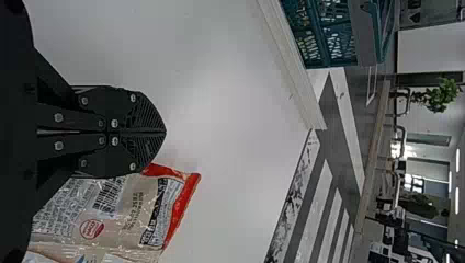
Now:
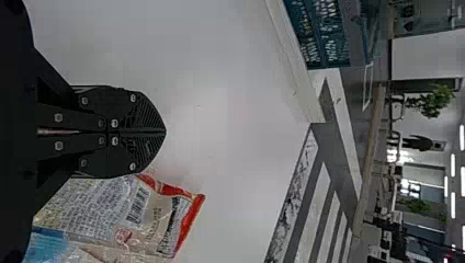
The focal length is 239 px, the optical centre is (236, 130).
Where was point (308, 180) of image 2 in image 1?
[310, 178]
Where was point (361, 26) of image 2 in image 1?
[372, 15]
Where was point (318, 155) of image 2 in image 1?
[320, 152]
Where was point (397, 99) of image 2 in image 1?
[402, 93]
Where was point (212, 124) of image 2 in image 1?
[176, 145]
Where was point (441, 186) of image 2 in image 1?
[445, 181]
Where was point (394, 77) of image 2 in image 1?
[399, 70]
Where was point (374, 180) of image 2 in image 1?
[377, 176]
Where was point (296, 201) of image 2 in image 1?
[297, 200]
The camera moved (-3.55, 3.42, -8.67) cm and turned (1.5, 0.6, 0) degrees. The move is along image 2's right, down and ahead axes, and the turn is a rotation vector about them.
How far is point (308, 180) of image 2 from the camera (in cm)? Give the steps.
Same point in image 1: (310, 178)
Lens distortion: small
Corrected for the turn = (310, 178) rotated by (-1.5, -0.6, 0) degrees = (308, 184)
Disparity in y = 184 − 180 = 4 px, too small to triangulate
Depth by eye ≈ 289.5 cm
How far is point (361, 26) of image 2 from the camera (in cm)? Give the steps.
Same point in image 1: (372, 15)
Lens distortion: small
Corrected for the turn = (372, 15) rotated by (-1.5, -0.6, 0) degrees = (367, 23)
Disparity in x = 367 − 361 = 6 px, too small to triangulate
Depth by eye ≈ 44.2 cm
